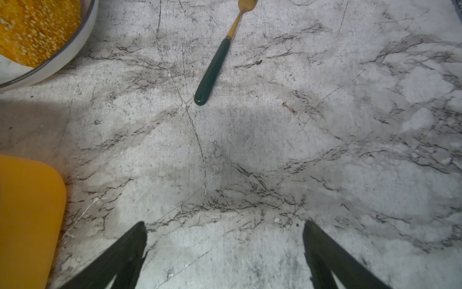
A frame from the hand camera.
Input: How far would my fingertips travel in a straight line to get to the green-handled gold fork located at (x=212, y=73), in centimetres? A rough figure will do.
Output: 15 cm from the fingertips.
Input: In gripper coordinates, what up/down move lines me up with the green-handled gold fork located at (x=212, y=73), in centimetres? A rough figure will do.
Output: The gripper should go 7 cm up.
